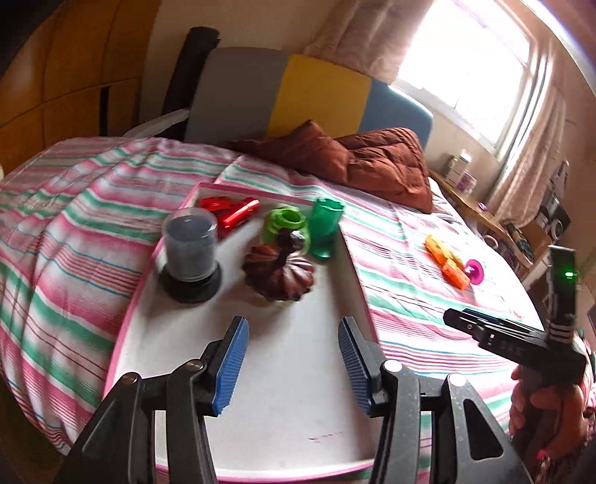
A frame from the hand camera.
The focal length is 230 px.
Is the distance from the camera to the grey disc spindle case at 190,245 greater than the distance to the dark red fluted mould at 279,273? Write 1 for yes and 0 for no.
0
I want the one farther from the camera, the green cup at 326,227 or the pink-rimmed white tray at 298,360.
green cup
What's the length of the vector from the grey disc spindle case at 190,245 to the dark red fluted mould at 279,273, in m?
0.073
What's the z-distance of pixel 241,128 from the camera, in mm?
858
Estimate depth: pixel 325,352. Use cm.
18.1
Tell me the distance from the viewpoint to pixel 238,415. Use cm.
12.6
